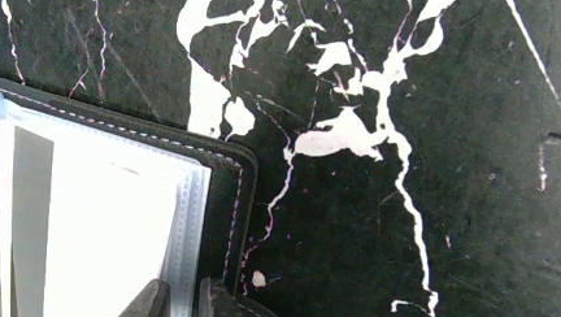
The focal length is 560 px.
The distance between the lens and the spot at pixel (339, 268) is 137 millimeters.
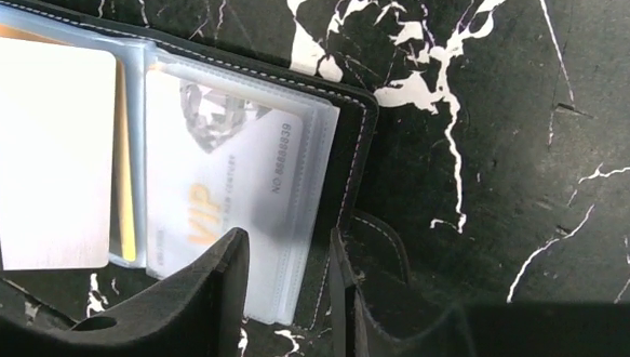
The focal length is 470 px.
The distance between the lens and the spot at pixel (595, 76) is 117 millimeters.
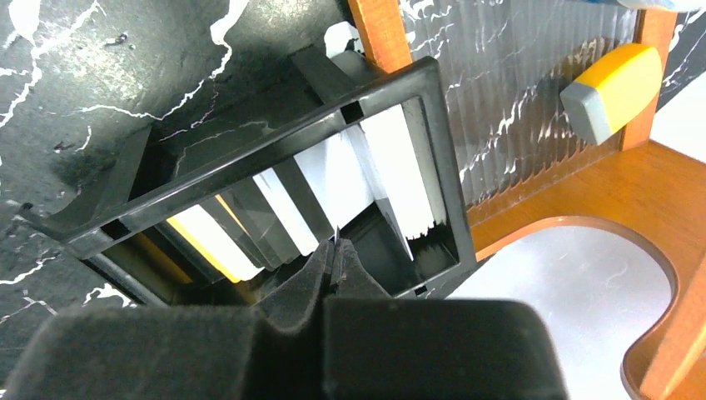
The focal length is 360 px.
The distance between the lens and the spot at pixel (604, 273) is 306 millimeters.
